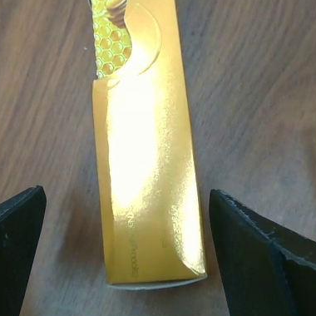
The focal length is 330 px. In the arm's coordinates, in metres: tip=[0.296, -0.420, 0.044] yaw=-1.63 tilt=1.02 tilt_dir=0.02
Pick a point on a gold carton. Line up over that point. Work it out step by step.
Gold carton: at (139, 150)
Going straight down, the gripper lands at: (126, 197)
Gap right in the picture ~ 0.009 m
Gap up in the picture ~ 0.018 m
Picture right, in the arm's axes = (cos(yaw), sin(yaw)) = (cos(-1.63), sin(-1.63)) = (-0.059, -0.998)
Picture up, in the arm's axes = (-sin(yaw), cos(yaw)) = (0.998, -0.059)
Move = gap right * picture right + gap up * picture up = 0.009 * (-0.059, -0.998) + 0.018 * (0.998, -0.059) = (0.017, -0.010) m
Goal = tip + move = (0.296, -0.420) + (0.017, -0.010) = (0.313, -0.430) m
Length of the move = sqrt(0.017**2 + (-0.010)**2) = 0.01972 m
Lined up already (within 0.02 m)? 0.01972 < 0.02, so yes
